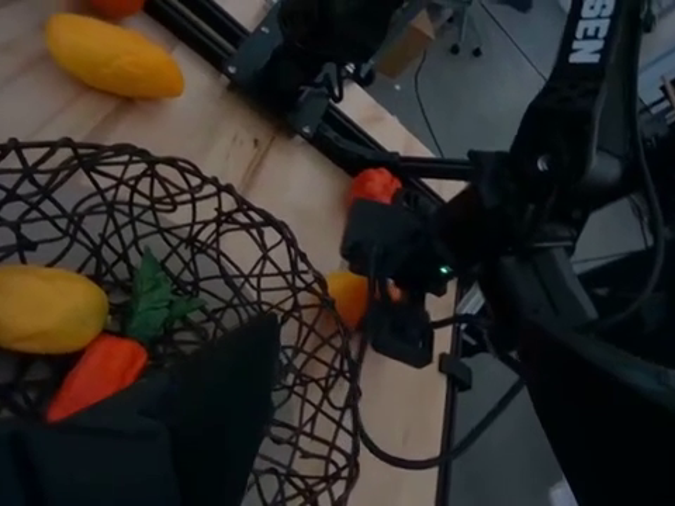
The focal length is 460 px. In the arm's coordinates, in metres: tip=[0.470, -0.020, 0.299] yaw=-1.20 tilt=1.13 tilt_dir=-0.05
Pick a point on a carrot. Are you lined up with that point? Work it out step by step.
Carrot: at (101, 373)
Where the gripper would land if lowered vertically: (88, 491)
Gap right in the image ≈ -0.023 m, ignoring height (the point only appears right of the landing spot because of the viewpoint)
Gap up in the image ≈ 0.059 m
Image right, in the arm's axes = (cos(yaw), sin(yaw)) = (cos(-1.20), sin(-1.20)) = (0.362, -0.932)
Image up, in the arm's axes = (-sin(yaw), cos(yaw)) = (0.932, 0.362)
Move = gap right · image right + gap up · image up = -0.023 · (0.362, -0.932) + 0.059 · (0.932, 0.362) = (0.047, 0.043) m
New position = tip + move = (0.470, -0.020) + (0.047, 0.043) = (0.517, 0.023) m
Length of the move = √(0.047² + 0.043²) = 0.064 m
Lined up (within 0.02 m)? 0.064 ≥ 0.02, so no
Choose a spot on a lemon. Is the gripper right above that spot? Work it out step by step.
Lemon: at (37, 308)
Where the gripper would land if lowered vertically: (88, 491)
Gap right in the image ≈ -0.070 m
Gap up in the image ≈ 0.084 m
Image right, in the arm's axes = (cos(yaw), sin(yaw)) = (cos(-1.20), sin(-1.20)) = (0.362, -0.932)
Image up, in the arm's axes = (-sin(yaw), cos(yaw)) = (0.932, 0.362)
Move = gap right · image right + gap up · image up = -0.070 · (0.362, -0.932) + 0.084 · (0.932, 0.362) = (0.053, 0.096) m
New position = tip + move = (0.470, -0.020) + (0.053, 0.096) = (0.523, 0.076) m
Length of the move = √(0.053² + 0.096²) = 0.110 m
Lined up (within 0.02 m)? 0.110 ≥ 0.02, so no
